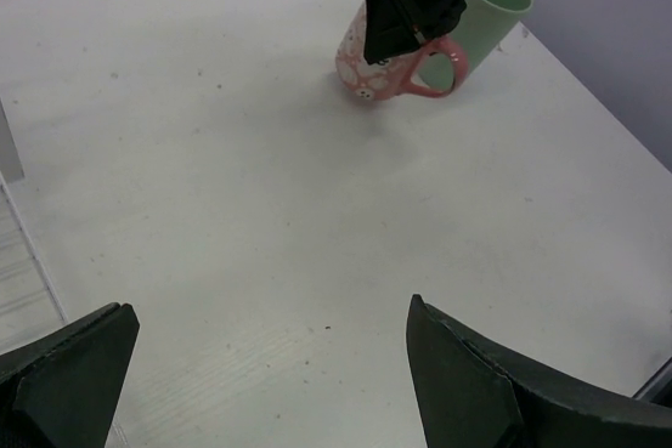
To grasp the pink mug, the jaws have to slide right.
